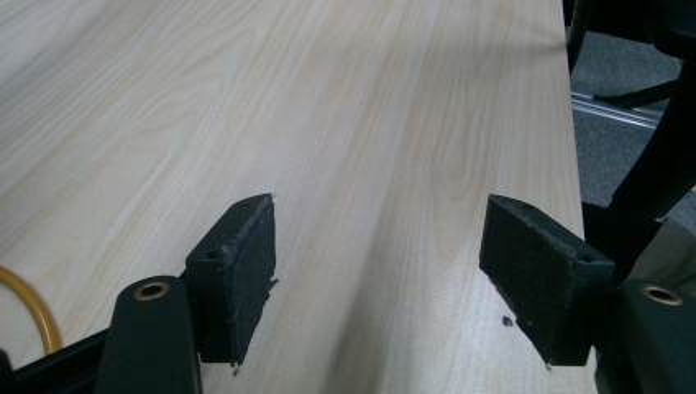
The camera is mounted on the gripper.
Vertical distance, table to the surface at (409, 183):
0.0 centimeters.
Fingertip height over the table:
6.2 centimeters.
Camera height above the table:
16.0 centimeters.
